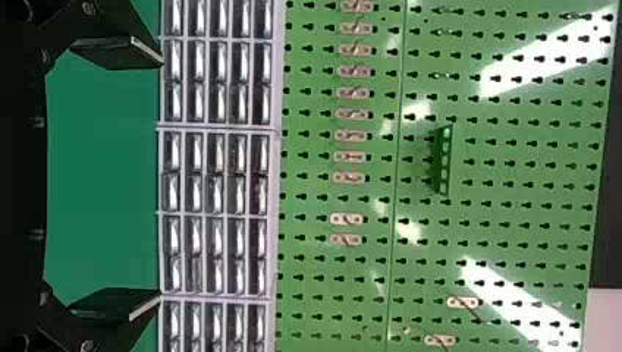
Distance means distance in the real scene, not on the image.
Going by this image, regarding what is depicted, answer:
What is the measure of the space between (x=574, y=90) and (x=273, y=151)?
0.72 meters

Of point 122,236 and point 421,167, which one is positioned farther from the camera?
point 421,167

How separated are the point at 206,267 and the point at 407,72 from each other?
2.018 feet

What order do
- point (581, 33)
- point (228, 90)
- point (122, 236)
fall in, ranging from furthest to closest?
1. point (581, 33)
2. point (228, 90)
3. point (122, 236)

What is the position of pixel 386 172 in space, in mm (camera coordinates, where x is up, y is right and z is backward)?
(16, 176, -756)

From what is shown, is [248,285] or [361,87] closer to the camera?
[248,285]

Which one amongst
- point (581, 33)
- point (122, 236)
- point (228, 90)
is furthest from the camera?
point (581, 33)

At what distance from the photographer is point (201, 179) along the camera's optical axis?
0.60 m

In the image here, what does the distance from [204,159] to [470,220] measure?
622 mm

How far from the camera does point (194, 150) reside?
1.971 ft

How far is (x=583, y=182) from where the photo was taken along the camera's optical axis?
2.464 feet

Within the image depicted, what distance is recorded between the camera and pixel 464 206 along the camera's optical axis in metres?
0.76

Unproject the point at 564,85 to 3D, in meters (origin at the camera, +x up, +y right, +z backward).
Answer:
(0.221, 0.595, -0.741)

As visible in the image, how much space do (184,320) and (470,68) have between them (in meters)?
0.83

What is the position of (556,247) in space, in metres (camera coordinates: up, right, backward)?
(-0.167, 0.596, -0.764)

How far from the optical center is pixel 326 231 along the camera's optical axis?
766 mm

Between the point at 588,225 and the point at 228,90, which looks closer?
the point at 228,90

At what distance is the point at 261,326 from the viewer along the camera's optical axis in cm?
62.4

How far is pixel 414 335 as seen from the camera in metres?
0.78

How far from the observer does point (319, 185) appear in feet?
2.49

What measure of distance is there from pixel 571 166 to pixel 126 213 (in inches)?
37.98

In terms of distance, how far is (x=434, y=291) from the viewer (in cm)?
77.4

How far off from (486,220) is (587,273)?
28.3 cm
